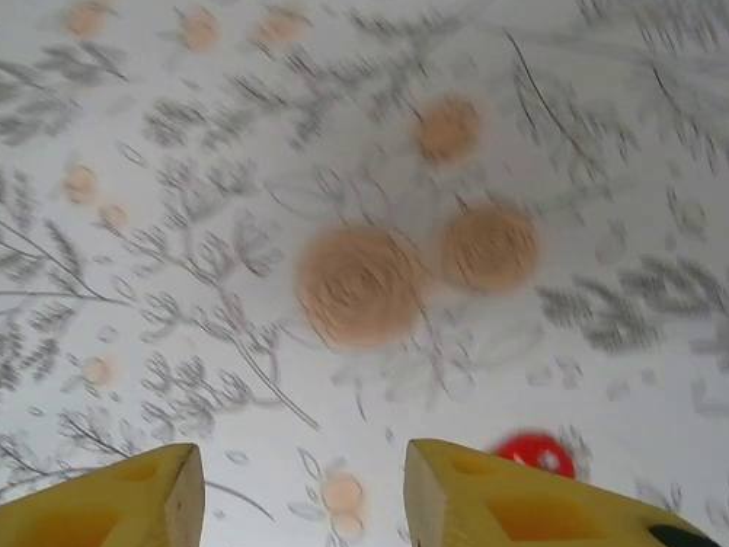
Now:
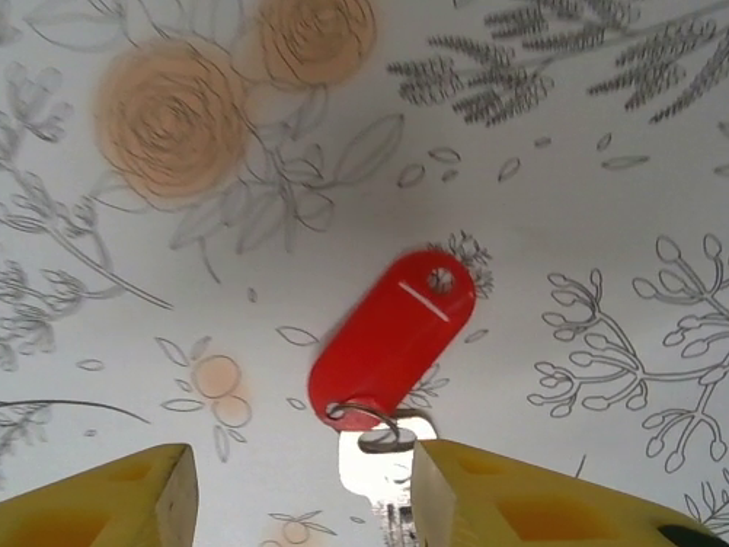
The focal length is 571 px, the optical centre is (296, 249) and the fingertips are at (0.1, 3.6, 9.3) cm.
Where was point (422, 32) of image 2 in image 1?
[570, 272]
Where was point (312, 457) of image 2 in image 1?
out of view
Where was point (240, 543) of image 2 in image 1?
out of view
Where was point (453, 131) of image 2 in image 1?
[579, 351]
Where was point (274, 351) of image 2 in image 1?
[396, 486]
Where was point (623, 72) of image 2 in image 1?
[722, 343]
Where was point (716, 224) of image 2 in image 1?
out of view
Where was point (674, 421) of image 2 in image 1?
out of view
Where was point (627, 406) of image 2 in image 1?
out of view
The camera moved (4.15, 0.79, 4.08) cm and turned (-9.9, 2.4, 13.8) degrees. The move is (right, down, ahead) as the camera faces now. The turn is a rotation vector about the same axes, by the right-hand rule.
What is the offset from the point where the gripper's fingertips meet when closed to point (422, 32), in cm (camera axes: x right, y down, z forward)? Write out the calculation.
In image 1: (570, 272)
Lens distortion: small
Without the rotation = (570, 272) rotated by (9.9, -2.4, -13.8) degrees = (532, 111)
Parallax in x = 532 - 422 = 110 px
Pixels from centre = 532 - 296 = 236 px
Depth = (focal length · move right - pixels from centre · move ahead) / parallax = (571 · 4.15 - 236 · 4.08) / 110 = (2369.65 - 962.88) / 110 = 1406.77 / 110 = 12.8 cm
Right of the camera = (x - centre x) · depth / focal length = (422 - 296) · 12.8 / 571 = 2.8 cm
Down from the camera = (y - centre y) · depth / focal length = (32 - 249) · 12.8 / 571 = -4.9 cm
Offset = (right, down, depth) - fingertips = (2.8, -4.9, 12.8) - (0.1, 3.6, 9.3) = (2.7, -8.5, 3.5) cm
Is that point where the fingertips would close? no
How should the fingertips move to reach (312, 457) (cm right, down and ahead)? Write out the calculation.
In image 1: out of view, so can't triangulate
Depth by eye ≈ 14.5 cm
Right of the camera = (x - centre x) · depth / focal length = (312 - 296) · 14.5 / 571 = 0.4 cm
Down from the camera = (y - centre y) · depth / focal length = (457 - 249) · 14.5 / 571 = 5.3 cm
Offset = (right, down, depth) - fingertips = (0.4, 5.3, 14.5) - (0.1, 3.6, 9.3) = (0.3, 1.7, 5.2) cm
Is that point where the fingertips would close? no
